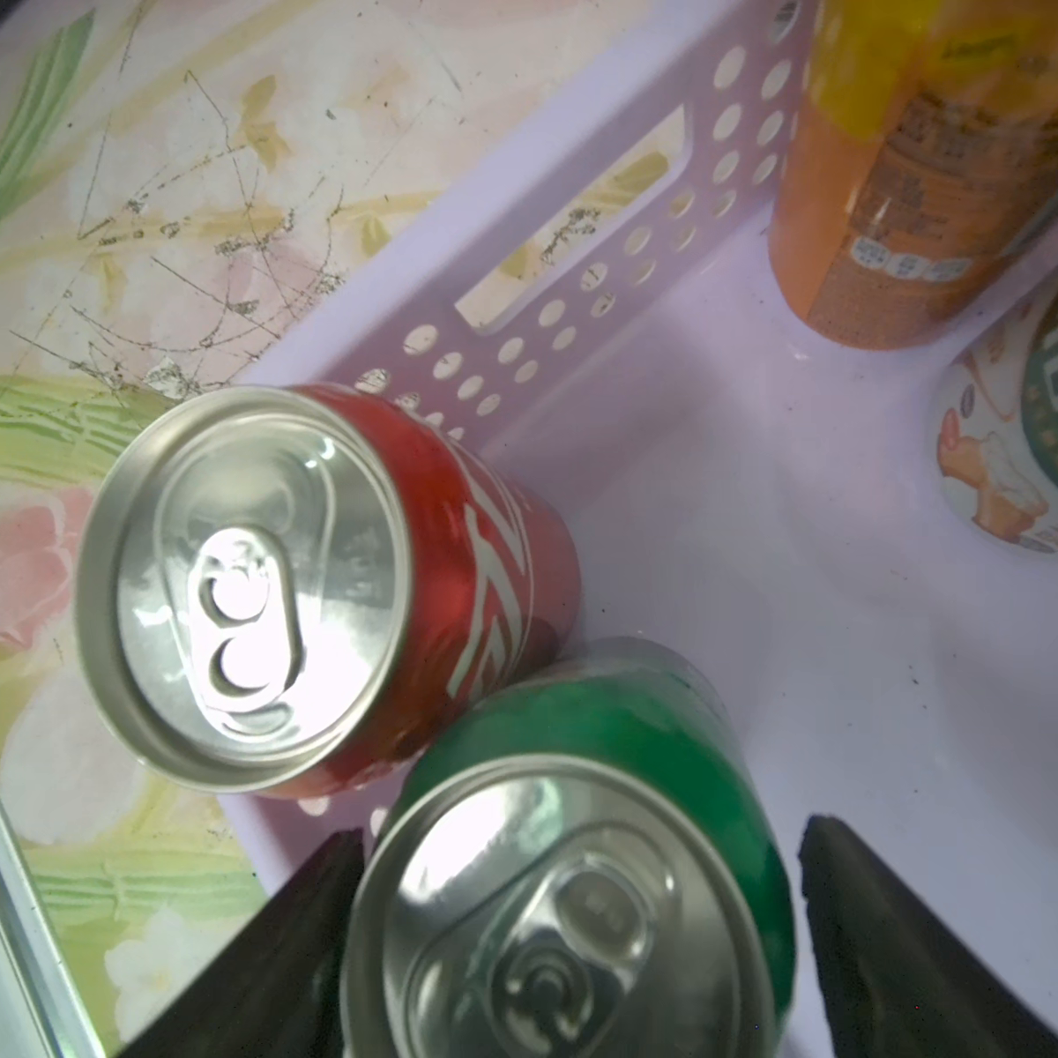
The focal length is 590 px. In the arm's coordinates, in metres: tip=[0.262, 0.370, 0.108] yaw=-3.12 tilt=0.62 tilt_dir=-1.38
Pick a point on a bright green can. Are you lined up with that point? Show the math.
Bright green can: at (569, 917)
Where the gripper would land if lowered vertically: (586, 855)
Offset right in the picture ≈ 0.000 m
Offset up in the picture ≈ 0.000 m
Picture right, in the arm's axes = (cos(yaw), sin(yaw)) = (cos(-3.12), sin(-3.12)) = (-1.000, -0.022)
Picture up, in the arm's axes = (-sin(yaw), cos(yaw)) = (0.022, -1.000)
Move = offset right × picture right + offset up × picture up = 0.000 × (-1.000, -0.022) + 0.000 × (0.022, -1.000) = (0.000, 0.000) m
Target = tip + move = (0.262, 0.370) + (0.000, 0.000) = (0.262, 0.370) m
Length of the move = √(0.000² + 0.000²) = 0.000 m
Lined up (within 0.02 m)? 0.000 < 0.02, so yes
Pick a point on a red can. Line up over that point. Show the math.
Red can: at (255, 587)
Where the gripper would land if lowered vertically: (586, 855)
Offset right in the picture ≈ -0.047 m
Offset up in the picture ≈ 0.039 m
Picture right, in the arm's axes = (cos(yaw), sin(yaw)) = (cos(-3.12), sin(-3.12)) = (-1.000, -0.022)
Picture up, in the arm's axes = (-sin(yaw), cos(yaw)) = (0.022, -1.000)
Move = offset right × picture right + offset up × picture up = -0.047 × (-1.000, -0.022) + 0.039 × (0.022, -1.000) = (0.048, -0.038) m
Target = tip + move = (0.262, 0.370) + (0.048, -0.038) = (0.310, 0.332) m
Length of the move = √(0.048² + (-0.038)²) = 0.061 m
Lined up already (within 0.02 m)? 0.061 ≥ 0.02, so no
